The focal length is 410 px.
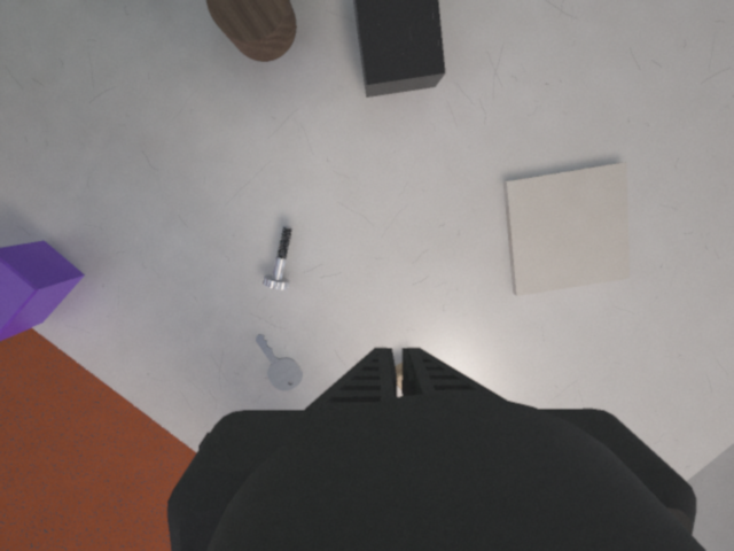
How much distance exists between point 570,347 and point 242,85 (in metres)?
0.318

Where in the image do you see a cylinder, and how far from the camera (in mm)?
[256, 25], 240 mm

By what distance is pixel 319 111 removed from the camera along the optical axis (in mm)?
289

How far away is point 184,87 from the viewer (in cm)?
28.5

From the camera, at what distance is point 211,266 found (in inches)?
12.25

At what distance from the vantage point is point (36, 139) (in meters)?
0.290

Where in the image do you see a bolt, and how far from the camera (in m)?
[280,263], 0.298 m

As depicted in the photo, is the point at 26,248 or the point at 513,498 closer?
the point at 513,498

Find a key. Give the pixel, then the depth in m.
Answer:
[280, 367], 0.326 m

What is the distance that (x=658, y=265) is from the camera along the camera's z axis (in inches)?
12.44

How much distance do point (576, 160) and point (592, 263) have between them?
0.254ft

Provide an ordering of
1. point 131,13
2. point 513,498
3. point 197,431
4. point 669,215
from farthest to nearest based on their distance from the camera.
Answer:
point 197,431, point 669,215, point 131,13, point 513,498

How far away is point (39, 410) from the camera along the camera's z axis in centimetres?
63.2

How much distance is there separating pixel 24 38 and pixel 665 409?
1.828 feet

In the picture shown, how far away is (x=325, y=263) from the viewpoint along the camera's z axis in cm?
31.2

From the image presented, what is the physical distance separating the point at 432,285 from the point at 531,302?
0.079 meters

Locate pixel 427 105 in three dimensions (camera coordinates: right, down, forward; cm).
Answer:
(4.3, -12.1, 28.9)

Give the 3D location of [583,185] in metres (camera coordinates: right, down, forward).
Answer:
(0.156, -0.065, 0.295)

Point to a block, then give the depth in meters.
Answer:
(399,45), 0.248 meters

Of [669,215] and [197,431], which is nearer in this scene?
[669,215]

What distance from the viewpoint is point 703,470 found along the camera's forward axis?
1303 millimetres
